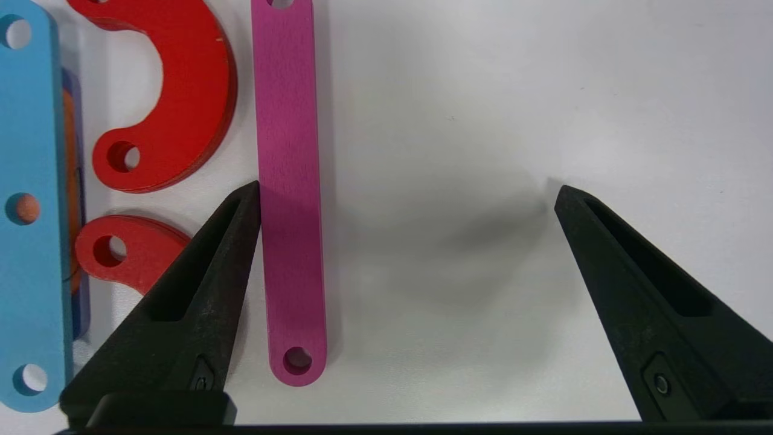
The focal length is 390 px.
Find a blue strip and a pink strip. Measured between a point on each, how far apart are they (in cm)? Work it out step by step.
Blue strip: pixel (30, 206), depth ≈ 11.4 cm
Pink strip: pixel (290, 180), depth ≈ 11.0 cm
Difference in the image plane ≈ 7.8 cm
Depth difference = 11.4 − 11.0 = 0.4 cm
Distance = √(difference in the image plane² + depth difference²) = √(7.8² + 0.4²) = 7.8 cm
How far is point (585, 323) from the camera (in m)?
0.127
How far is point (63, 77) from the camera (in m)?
0.116
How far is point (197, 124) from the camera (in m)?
0.114
